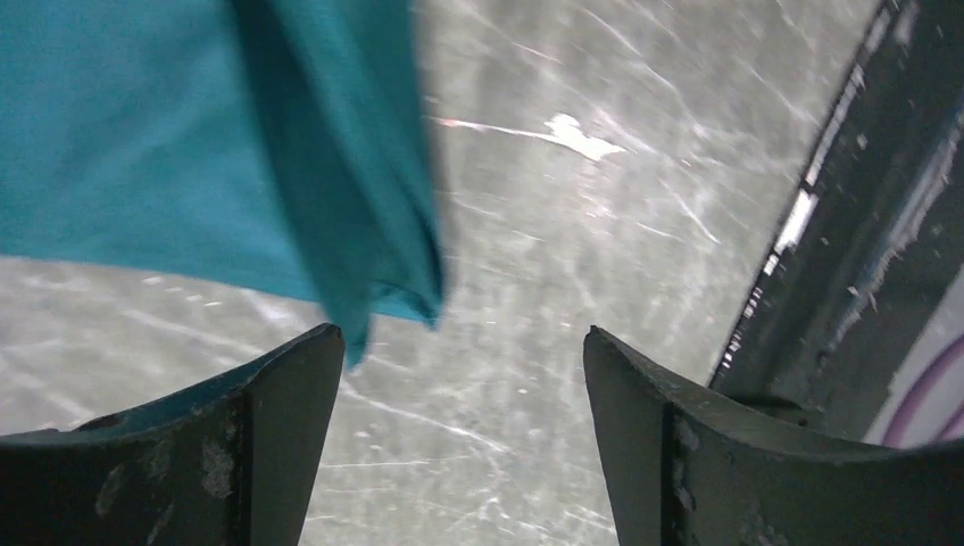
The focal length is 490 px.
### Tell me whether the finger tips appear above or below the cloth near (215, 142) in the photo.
below

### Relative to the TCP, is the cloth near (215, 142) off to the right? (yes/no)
no

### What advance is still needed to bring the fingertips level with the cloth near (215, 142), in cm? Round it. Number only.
10

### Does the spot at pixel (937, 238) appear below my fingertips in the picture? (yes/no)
no

